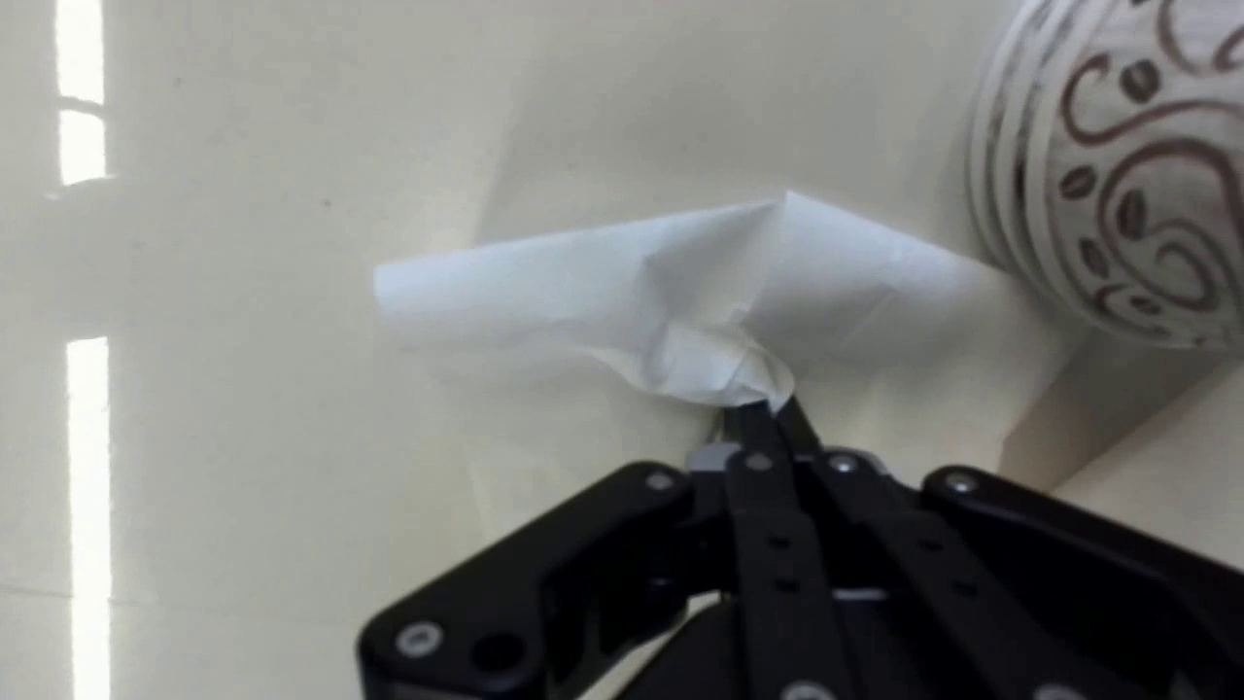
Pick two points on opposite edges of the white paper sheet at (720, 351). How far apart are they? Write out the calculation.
Actual span ~ 13.0 cm
Edge pixels: (466, 380), (1048, 314)
Apparent span = sqrt((1048 - 466)**2 + (380 - 314)**2) = 586 px
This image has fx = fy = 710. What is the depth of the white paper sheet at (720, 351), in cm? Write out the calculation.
Depth = focal length * actual span / apparent span = 710 * 13.0 / 586 = 15.8 cm
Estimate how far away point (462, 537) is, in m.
0.18
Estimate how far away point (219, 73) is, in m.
0.13
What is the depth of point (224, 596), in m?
0.17
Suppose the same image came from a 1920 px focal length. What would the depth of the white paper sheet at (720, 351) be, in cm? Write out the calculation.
Depth = focal length * actual span / apparent span = 1920 * 13.0 / 586 = 42.6 cm
